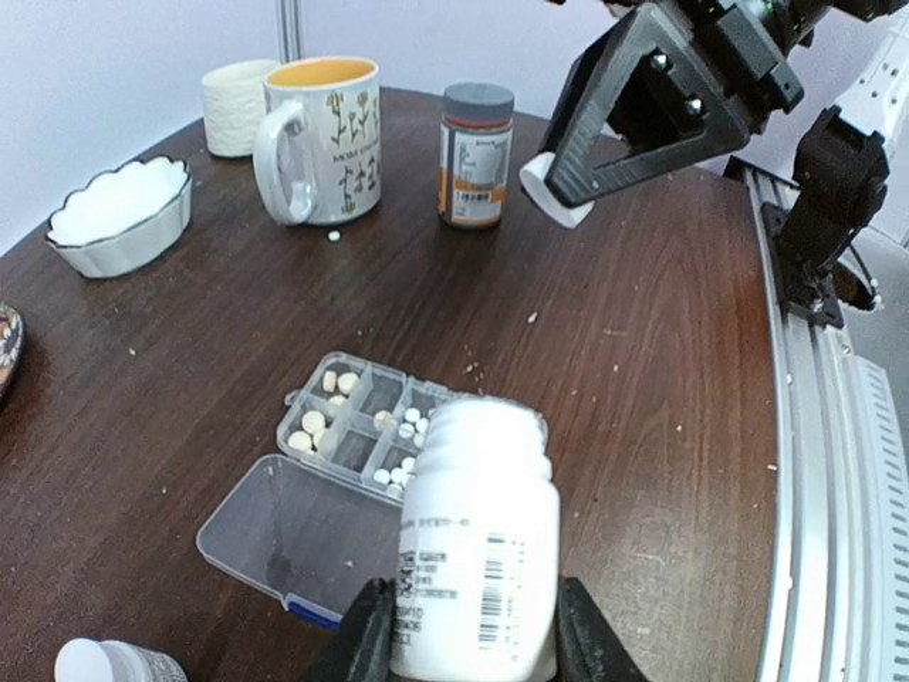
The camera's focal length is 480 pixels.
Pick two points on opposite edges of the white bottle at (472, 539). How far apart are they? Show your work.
Real span ~ 3.0 cm
Endpoints: (400, 538), (557, 541)
Span in pixels = sqrt((557 - 400)**2 + (541 - 538)**2) = 157 px
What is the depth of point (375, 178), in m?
0.36
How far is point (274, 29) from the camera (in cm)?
61.7
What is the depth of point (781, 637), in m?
0.18
